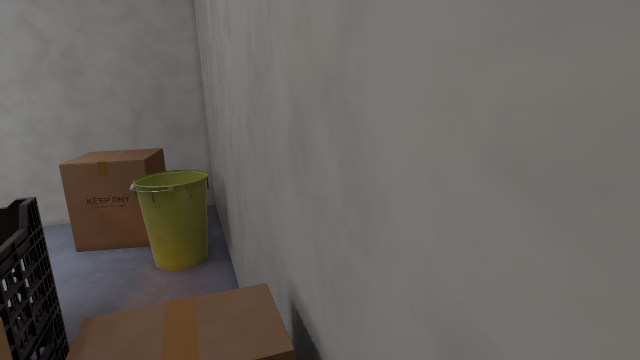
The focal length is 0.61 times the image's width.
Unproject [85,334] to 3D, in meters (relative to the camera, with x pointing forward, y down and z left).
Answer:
(0.589, 0.231, 0.351)

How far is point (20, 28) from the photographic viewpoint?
2.44m

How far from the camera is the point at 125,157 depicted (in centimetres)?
228.3

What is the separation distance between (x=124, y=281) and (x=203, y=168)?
1.22 metres

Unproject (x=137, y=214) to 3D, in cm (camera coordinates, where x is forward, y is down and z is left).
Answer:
(226.6, 19.8, 104.9)

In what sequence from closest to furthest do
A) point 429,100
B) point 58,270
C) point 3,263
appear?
point 429,100 < point 3,263 < point 58,270

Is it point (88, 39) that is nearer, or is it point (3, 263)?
point (3, 263)

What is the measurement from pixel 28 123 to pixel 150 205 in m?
1.37

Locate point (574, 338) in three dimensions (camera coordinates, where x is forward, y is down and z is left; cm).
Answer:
(16.9, 6.8, -10.9)

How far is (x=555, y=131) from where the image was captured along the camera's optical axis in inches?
6.55

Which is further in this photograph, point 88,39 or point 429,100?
point 88,39

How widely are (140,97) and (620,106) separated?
9.796ft

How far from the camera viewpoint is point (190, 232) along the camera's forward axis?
6.479 feet

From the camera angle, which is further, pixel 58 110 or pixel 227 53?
pixel 58 110

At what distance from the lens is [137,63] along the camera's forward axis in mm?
2691

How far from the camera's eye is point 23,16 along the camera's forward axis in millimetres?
2434

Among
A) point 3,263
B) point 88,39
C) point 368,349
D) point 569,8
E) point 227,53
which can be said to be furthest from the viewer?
point 88,39

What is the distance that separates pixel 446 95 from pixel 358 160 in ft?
0.47

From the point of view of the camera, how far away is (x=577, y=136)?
157 mm

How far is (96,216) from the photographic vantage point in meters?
2.24

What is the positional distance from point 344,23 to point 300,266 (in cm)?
39.3

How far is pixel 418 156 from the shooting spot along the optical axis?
268 millimetres

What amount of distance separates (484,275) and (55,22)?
3063mm
